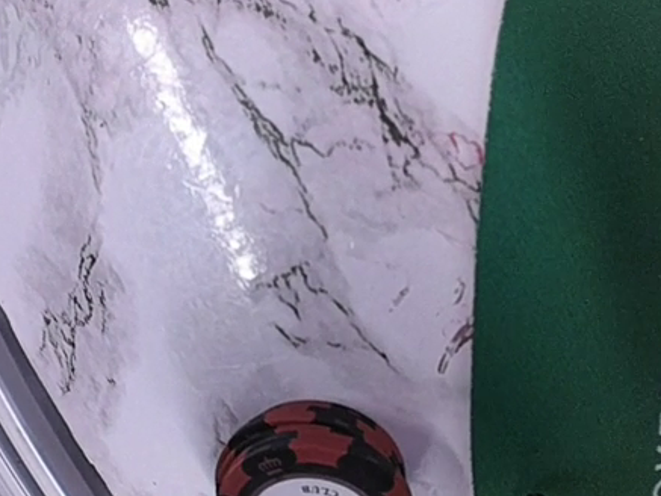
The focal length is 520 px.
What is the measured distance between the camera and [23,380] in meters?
0.119

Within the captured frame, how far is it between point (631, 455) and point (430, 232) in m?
0.069

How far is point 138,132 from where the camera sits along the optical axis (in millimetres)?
100

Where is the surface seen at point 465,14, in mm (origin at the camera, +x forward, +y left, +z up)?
(87, -25, 43)

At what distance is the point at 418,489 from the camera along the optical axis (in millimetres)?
107

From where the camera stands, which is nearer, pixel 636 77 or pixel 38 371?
pixel 636 77

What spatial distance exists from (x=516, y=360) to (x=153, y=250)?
3.04 inches

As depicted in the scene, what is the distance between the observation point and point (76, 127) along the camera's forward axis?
0.102 m

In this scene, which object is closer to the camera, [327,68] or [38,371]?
[327,68]

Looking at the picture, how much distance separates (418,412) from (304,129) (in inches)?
2.41

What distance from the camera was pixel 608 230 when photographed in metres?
0.089

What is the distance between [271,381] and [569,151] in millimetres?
75

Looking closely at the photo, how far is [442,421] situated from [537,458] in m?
0.023

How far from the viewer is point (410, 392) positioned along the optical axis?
10.3cm

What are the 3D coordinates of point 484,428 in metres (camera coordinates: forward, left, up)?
(0.100, -0.032, -0.037)

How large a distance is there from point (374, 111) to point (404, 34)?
0.61 inches

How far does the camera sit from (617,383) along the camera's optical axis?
0.308 ft

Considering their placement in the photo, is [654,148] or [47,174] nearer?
[654,148]

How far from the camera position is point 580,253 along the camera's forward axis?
0.091 m

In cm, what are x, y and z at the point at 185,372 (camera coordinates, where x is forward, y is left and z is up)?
(11.0, 3.2, -2.7)

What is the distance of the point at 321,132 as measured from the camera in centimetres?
9.5
